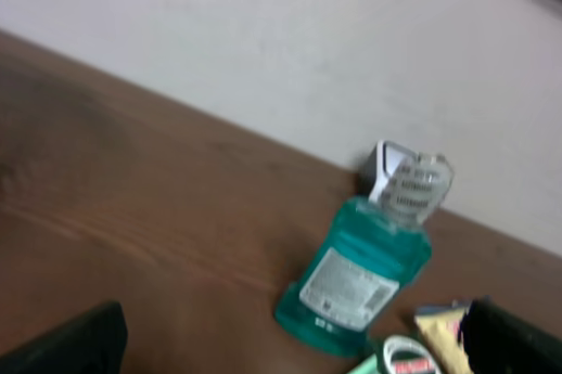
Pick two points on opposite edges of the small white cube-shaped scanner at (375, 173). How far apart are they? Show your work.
Actual size ≈ 10.2 cm
Edges: (359, 193), (400, 145)
Size in pixels = √((400 - 359)² + (193 - 145)²) = 63 px
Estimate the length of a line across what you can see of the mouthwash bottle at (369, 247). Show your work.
Actual size ≈ 7.1 cm
Edges: (332, 222), (414, 277)
Size in pixels = √((414 - 332)² + (277 - 222)²) = 99 px
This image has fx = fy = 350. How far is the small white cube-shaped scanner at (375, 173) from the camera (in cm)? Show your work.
Distance from the camera = focal length · actual size / size in pixels = 350 · 10.2 / 63 = 56.7 cm
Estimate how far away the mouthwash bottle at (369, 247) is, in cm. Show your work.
Distance from the camera = focal length · actual size / size in pixels = 350 · 7.1 / 99 = 25.1 cm
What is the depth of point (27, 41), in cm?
53.8
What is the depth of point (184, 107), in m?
0.577
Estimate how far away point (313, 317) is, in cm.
28.3
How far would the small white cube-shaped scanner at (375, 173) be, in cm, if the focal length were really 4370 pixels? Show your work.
Distance from the camera = focal length · actual size / size in pixels = 4370 · 10.2 / 63 = 707.5 cm
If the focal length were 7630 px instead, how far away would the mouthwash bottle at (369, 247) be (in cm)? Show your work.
Distance from the camera = focal length · actual size / size in pixels = 7630 · 7.1 / 99 = 547.2 cm
